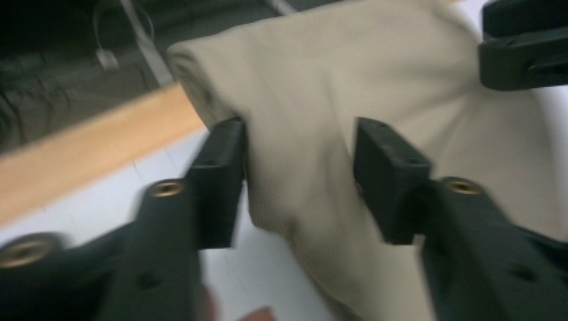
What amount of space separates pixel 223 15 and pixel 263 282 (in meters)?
1.673

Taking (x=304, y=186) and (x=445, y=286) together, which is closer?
(x=445, y=286)

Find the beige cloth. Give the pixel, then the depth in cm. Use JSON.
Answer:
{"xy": [374, 86], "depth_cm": 16.2}

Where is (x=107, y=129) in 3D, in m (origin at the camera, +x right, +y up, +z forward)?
(-0.196, 0.035, 0.321)

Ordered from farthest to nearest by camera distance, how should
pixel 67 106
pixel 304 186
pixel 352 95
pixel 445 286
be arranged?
pixel 67 106, pixel 352 95, pixel 304 186, pixel 445 286

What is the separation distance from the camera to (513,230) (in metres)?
0.060

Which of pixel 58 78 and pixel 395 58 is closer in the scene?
pixel 395 58

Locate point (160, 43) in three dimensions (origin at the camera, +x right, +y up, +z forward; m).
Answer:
(-0.617, 0.584, 1.436)

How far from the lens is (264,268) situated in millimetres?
221

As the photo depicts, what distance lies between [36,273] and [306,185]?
0.265ft

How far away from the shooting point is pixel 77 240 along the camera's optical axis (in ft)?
0.767

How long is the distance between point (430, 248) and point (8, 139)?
155.9 cm

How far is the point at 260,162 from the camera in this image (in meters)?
0.108

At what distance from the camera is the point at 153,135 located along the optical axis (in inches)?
12.34

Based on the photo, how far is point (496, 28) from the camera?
166 millimetres

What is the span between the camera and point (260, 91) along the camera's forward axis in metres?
0.120

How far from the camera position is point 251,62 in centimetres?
13.1

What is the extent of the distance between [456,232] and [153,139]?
307mm
